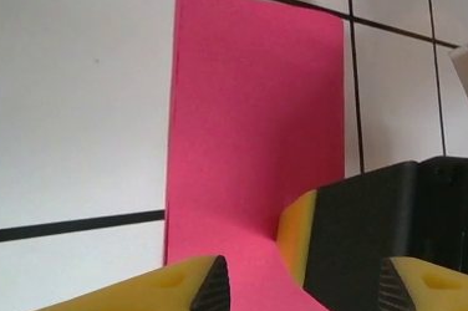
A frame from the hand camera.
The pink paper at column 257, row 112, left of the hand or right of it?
left
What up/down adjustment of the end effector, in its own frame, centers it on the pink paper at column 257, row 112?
down 32 mm
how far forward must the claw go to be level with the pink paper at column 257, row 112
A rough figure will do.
128 mm
